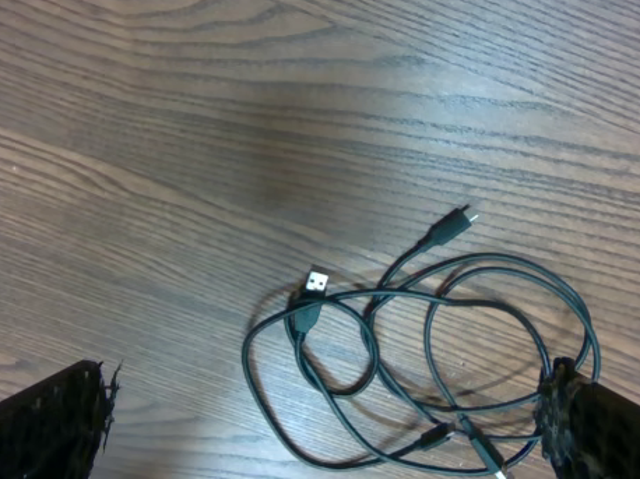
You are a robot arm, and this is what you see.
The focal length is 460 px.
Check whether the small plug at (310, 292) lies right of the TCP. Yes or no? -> no
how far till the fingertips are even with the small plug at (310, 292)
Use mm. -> ~177 millimeters
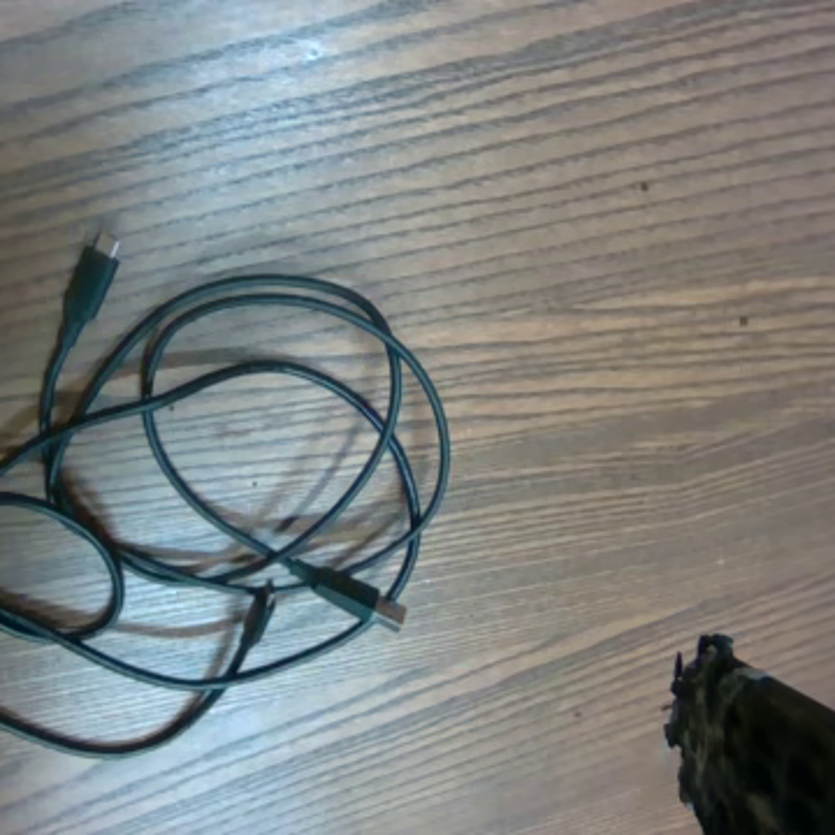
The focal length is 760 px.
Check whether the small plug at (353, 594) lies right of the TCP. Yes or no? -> yes
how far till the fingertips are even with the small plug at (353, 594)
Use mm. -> ~164 millimeters
